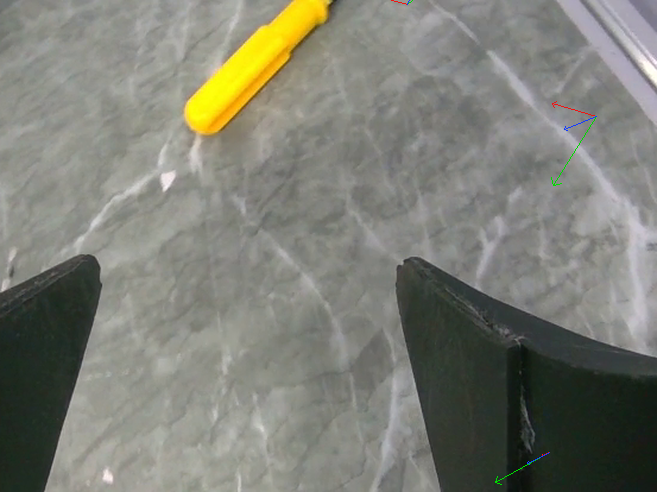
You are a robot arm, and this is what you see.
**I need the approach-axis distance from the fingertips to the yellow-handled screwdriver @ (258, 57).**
around 115 mm

